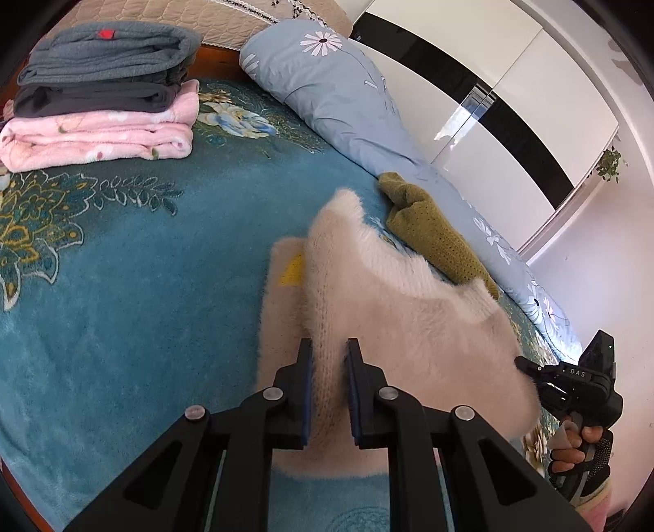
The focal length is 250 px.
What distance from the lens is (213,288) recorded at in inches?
6.84

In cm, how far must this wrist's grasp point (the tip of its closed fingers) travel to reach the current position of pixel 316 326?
1.2

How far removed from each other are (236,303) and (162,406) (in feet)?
0.305

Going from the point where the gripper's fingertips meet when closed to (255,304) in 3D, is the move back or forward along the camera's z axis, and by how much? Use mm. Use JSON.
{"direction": "forward", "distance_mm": 55}

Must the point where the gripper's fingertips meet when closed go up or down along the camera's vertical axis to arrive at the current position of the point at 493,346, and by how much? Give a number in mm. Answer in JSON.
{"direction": "down", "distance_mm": 46}

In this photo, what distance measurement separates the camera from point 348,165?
0.559 meters

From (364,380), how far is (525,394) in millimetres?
275

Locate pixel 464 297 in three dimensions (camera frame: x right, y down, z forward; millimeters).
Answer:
(186, 22, 302)

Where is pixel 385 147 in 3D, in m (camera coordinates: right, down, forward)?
(0.169, -0.380, 0.626)

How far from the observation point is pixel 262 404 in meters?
0.074

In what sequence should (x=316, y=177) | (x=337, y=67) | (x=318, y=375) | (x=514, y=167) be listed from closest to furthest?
(x=318, y=375)
(x=316, y=177)
(x=337, y=67)
(x=514, y=167)

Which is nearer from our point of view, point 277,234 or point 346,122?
point 277,234

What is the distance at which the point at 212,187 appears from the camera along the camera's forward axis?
248mm

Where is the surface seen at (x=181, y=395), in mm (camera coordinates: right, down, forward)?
(-82, 64, 115)

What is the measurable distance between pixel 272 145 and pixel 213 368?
1.389 ft

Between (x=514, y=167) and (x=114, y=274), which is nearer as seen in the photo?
(x=114, y=274)

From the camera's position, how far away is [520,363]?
23.2 cm

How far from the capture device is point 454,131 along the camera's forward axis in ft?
4.457

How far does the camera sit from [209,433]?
0.207 feet

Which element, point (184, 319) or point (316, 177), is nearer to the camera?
point (184, 319)

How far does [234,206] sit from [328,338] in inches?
7.50

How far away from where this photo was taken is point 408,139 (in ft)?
2.479

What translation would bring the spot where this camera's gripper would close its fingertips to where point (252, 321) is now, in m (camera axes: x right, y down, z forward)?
(-0.053, -0.006, 0.044)

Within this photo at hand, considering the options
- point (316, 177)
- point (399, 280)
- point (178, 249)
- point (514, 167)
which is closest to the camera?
point (178, 249)

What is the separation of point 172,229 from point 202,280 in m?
0.060

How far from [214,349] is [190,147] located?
0.826ft

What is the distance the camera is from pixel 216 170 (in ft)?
0.898
